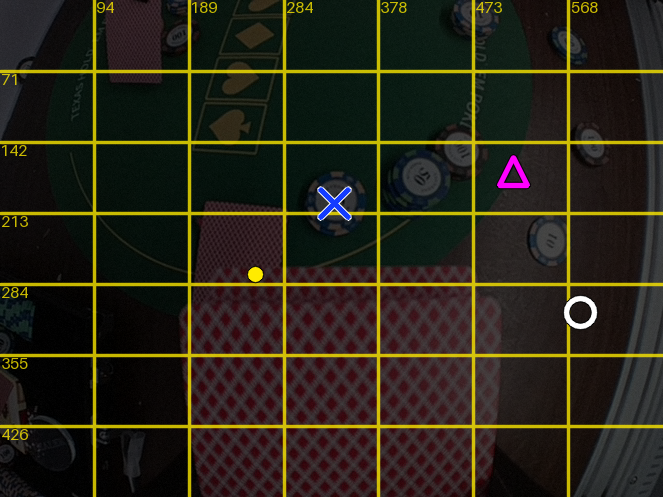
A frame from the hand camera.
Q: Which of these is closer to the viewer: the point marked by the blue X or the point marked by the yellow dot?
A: point marked by the yellow dot
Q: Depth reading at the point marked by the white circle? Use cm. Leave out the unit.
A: 23.7
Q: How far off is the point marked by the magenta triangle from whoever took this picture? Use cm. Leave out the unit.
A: 24.3
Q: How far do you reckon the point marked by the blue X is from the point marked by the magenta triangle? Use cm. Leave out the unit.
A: 14.3
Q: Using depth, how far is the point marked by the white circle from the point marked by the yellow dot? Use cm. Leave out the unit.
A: 27.3
